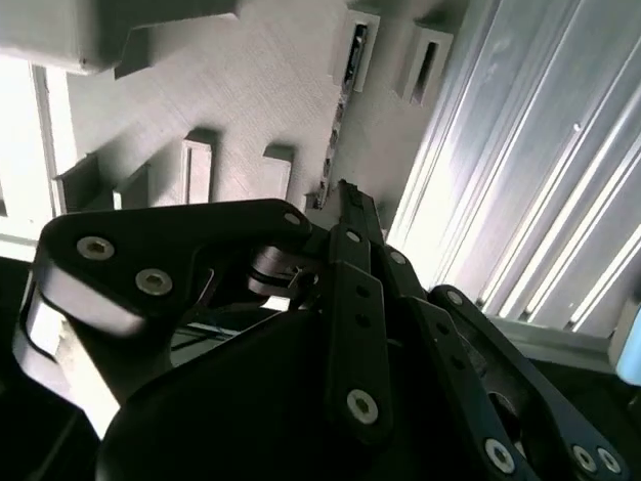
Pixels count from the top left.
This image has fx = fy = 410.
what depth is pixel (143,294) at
7.3cm.
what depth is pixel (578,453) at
8.2cm.
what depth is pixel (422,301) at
10.7cm.
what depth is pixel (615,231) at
27.3cm.
